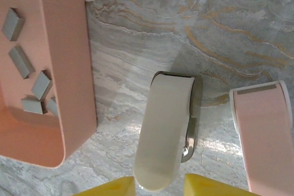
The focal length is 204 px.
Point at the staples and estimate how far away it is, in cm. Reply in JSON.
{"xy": [20, 61], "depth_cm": 17.9}
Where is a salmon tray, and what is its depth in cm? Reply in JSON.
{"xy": [73, 60], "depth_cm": 13.7}
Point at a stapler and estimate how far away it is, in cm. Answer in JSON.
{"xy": [165, 128], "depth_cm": 10.6}
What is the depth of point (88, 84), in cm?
15.7
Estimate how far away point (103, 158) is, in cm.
18.5
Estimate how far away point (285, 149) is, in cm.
9.1
